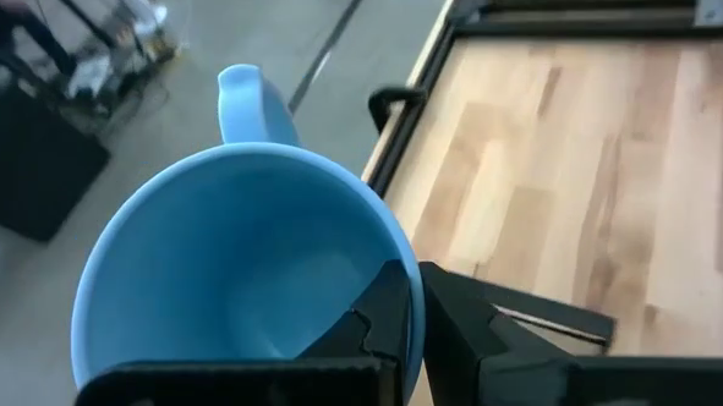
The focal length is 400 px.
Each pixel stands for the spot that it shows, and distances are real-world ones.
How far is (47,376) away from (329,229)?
7.117 feet

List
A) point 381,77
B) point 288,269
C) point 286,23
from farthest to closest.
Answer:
1. point 286,23
2. point 381,77
3. point 288,269

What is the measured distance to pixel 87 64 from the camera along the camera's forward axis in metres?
2.935

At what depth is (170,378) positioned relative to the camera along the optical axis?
3.5 centimetres

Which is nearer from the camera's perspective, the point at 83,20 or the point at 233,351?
the point at 233,351

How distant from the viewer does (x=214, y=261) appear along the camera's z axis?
0.428ft

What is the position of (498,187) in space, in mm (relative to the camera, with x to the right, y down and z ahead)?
(150, -17, 428)

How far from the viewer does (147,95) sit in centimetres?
269.4

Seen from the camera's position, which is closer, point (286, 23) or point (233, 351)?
point (233, 351)

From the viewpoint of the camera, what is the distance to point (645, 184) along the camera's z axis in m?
0.376

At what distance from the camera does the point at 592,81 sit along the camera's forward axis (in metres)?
0.457

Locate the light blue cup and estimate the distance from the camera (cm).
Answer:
[244, 285], 14.0 cm

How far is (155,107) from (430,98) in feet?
8.320

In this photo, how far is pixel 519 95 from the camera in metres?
0.483

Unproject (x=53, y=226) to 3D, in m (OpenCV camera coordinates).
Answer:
(-1.701, 0.132, 2.218)

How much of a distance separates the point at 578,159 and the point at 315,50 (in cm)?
214.4

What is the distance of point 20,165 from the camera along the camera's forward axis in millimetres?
2059

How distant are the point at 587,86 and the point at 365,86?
163.0 centimetres
